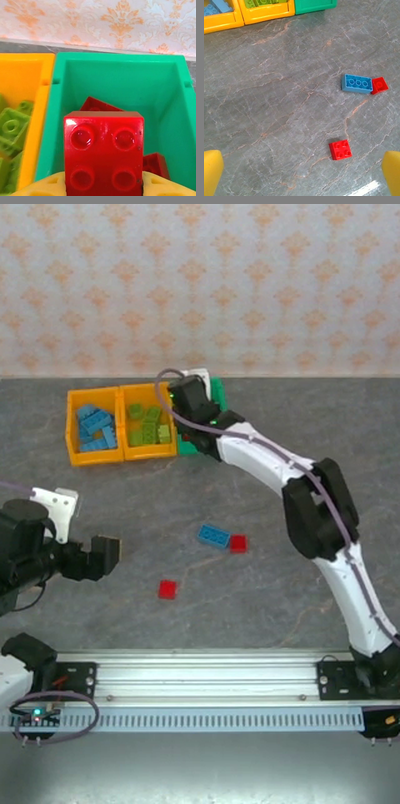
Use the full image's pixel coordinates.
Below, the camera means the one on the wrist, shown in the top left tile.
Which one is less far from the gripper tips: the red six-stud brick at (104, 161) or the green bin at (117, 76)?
Measured against the red six-stud brick at (104, 161) and the green bin at (117, 76), the gripper tips sit closer to the red six-stud brick.
